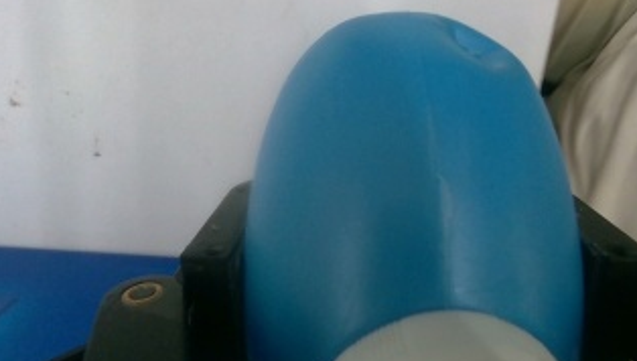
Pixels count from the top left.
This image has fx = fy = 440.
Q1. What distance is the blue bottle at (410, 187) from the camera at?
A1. 2.8 in.

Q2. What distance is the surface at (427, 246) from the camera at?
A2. 2.7 in.

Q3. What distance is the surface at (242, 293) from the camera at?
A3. 3.3 in.

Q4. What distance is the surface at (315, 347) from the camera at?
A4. 2.8 in.

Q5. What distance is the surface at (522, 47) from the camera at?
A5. 8.3 in.

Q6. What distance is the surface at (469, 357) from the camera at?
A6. 2.2 in.

